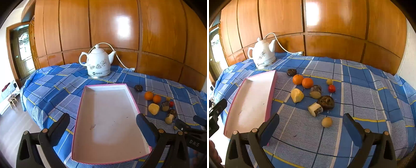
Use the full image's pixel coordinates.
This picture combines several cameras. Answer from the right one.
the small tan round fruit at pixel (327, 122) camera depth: 0.17 m
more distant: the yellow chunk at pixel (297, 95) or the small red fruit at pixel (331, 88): The small red fruit
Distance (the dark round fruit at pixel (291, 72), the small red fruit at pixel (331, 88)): 0.18 m
